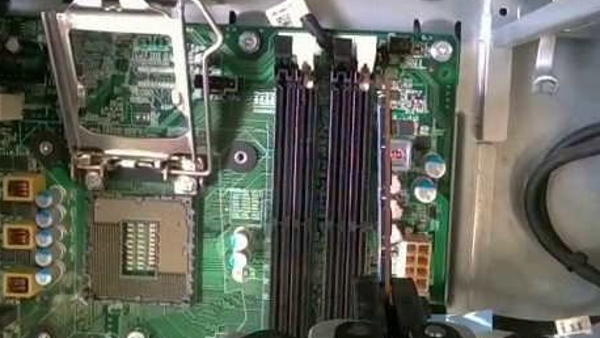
* **the open processor socket @ (136, 252) width (m):** 0.04
* **the open processor socket @ (136, 252) depth value (m):** 0.20
